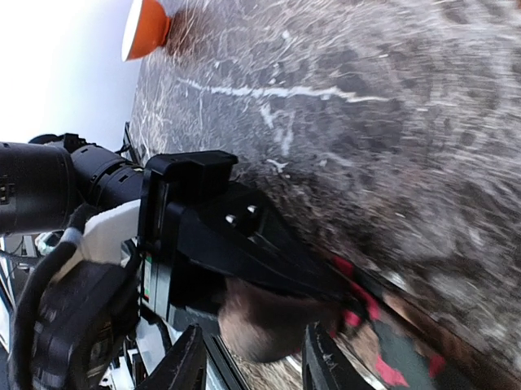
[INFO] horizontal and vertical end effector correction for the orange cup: 15 centimeters to the left and 16 centimeters up
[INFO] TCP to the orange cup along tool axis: 34 centimeters
